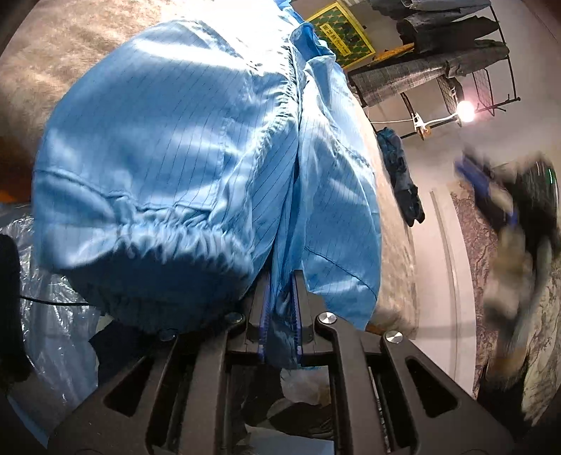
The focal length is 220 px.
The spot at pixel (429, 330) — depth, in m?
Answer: 0.901
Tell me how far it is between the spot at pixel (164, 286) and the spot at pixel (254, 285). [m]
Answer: 0.043
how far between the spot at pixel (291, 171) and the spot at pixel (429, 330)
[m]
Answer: 1.288
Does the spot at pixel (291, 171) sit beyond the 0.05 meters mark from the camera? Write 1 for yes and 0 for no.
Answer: 1
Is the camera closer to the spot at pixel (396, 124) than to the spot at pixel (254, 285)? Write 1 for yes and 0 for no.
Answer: 0
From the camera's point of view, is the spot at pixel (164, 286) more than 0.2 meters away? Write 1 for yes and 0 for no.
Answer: 0
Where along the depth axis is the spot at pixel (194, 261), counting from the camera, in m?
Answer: 0.068
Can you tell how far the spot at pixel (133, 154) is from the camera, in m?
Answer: 0.071
